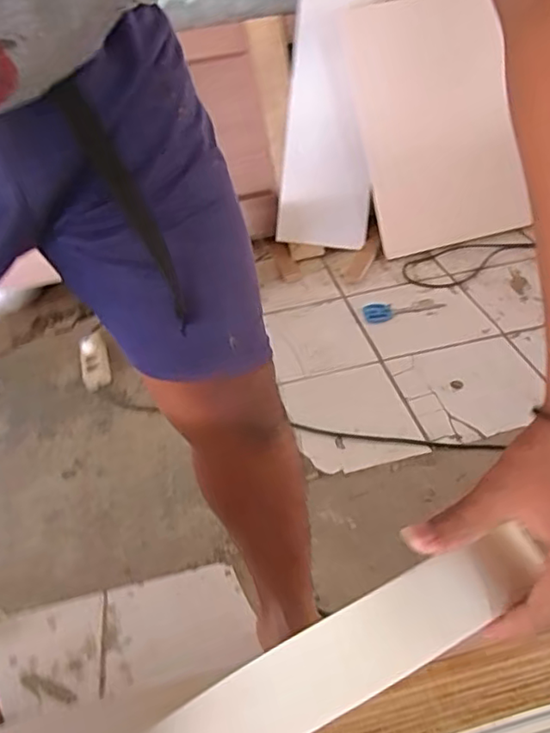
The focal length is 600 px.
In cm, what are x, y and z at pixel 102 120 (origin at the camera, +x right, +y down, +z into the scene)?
(-12.5, -18.0, 43.9)

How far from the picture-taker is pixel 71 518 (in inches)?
46.58

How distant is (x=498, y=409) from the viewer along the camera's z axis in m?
1.197

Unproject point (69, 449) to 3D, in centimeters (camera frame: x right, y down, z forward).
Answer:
(-44.8, 18.1, 134.4)

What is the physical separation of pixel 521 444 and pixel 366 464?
0.822m

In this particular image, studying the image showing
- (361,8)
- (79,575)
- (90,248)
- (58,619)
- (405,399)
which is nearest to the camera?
(90,248)

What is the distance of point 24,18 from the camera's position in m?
0.227

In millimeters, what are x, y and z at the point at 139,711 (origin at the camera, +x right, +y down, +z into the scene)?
(-175, 449, 806)

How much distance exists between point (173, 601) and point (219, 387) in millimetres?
505

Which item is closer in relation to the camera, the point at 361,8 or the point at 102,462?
the point at 102,462

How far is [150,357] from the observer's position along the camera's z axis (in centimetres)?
53.2

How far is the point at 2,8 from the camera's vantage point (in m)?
0.218

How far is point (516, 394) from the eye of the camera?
1.228 m

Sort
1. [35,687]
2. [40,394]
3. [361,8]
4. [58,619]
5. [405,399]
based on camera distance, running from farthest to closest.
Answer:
[361,8]
[40,394]
[405,399]
[58,619]
[35,687]

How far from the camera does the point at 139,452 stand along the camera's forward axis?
1.285 metres

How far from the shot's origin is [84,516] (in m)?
1.174

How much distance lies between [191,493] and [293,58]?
4.105 ft

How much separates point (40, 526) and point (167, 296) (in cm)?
87.4

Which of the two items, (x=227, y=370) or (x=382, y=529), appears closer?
(x=227, y=370)

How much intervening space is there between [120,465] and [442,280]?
0.956 metres

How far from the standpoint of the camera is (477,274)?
1.594 metres

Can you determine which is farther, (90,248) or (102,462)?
(102,462)

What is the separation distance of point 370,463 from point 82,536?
54.9 centimetres
